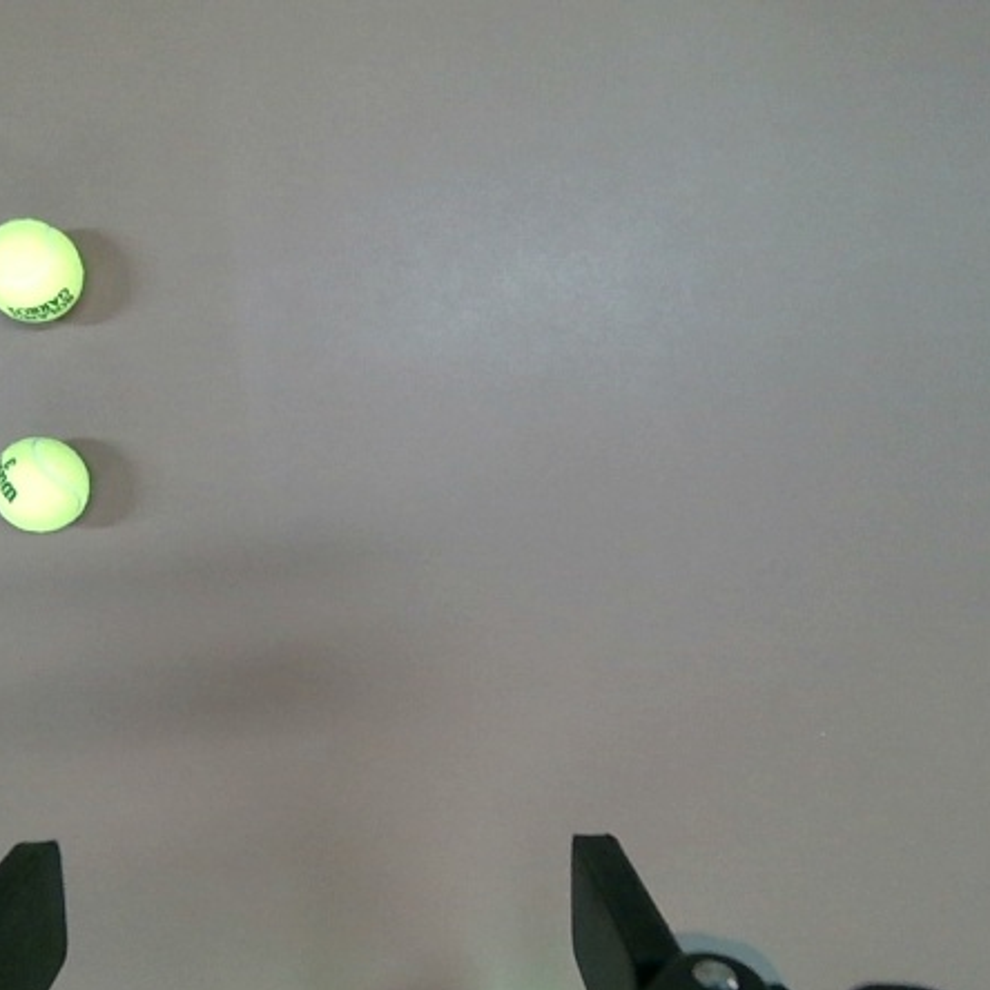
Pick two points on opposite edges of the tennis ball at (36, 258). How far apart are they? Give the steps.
True size ~ 6.4 cm
Opposite edges: (9, 313), (52, 227)
Size in the image = sqrt((52 - 9)**2 + (313 - 227)**2) = 96 px
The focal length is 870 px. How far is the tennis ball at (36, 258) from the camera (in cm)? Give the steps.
Depth = focal length * true size / size in the image = 870 * 6.4 / 96 = 58.0 cm
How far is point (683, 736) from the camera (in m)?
0.679
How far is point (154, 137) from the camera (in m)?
0.611
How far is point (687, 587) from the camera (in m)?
0.660
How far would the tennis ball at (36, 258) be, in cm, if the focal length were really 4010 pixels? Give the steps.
Depth = focal length * true size / size in the image = 4010 * 6.4 / 96 = 267.3 cm
